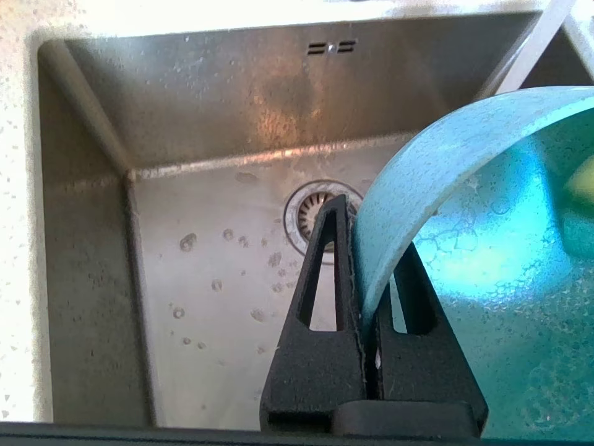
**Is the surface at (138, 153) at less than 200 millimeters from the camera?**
no

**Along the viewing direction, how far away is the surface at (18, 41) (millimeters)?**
300 millimeters

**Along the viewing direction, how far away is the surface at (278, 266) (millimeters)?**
486 millimeters

